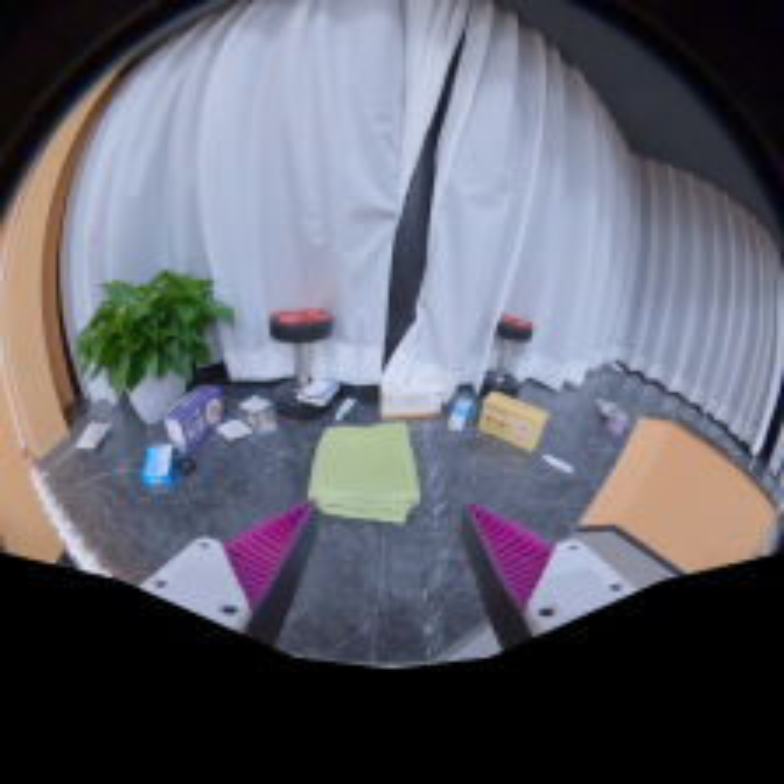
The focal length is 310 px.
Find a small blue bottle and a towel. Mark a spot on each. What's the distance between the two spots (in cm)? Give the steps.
Small blue bottle: pixel (460, 411), depth ≈ 82.4 cm
Towel: pixel (365, 474), depth ≈ 55.8 cm
Offset in the image plane ≈ 25.6 cm
Depth offset = 82.4 - 55.8 = 26.6 cm
Straight-line distance = √(offset in the image plane² + depth offset²) = √(25.6² + 26.6²) = 36.9 cm
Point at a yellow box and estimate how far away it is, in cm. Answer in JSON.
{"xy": [516, 421], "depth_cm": 74.3}
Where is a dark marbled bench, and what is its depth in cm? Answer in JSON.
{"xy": [386, 596], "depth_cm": 37.9}
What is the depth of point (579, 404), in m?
1.026
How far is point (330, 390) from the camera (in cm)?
79.7
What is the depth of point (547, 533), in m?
0.497
